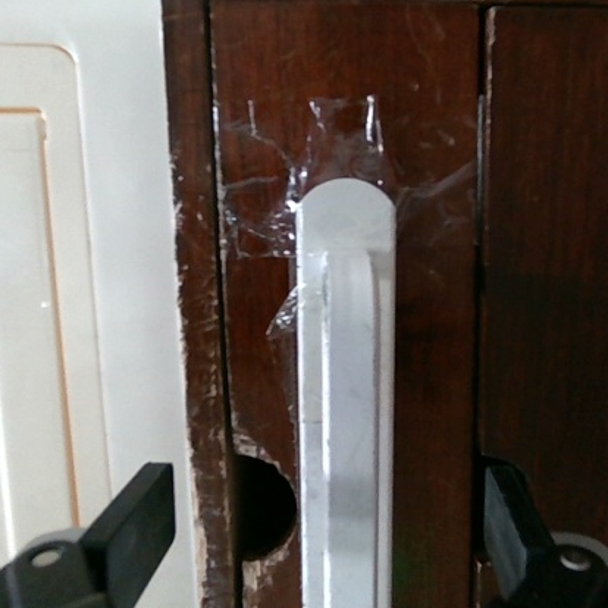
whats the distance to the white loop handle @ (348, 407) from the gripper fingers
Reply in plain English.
The separation between the fingertips and the white loop handle @ (348, 407) measures 2.2 centimeters.
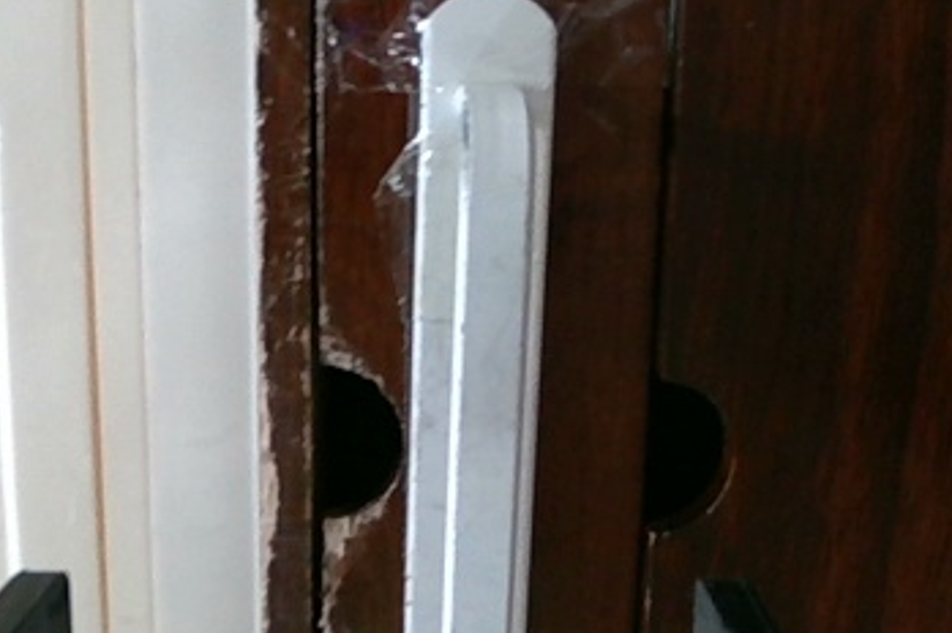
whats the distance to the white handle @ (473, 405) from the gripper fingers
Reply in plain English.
The separation between the fingertips and the white handle @ (473, 405) measures 6.0 centimeters.
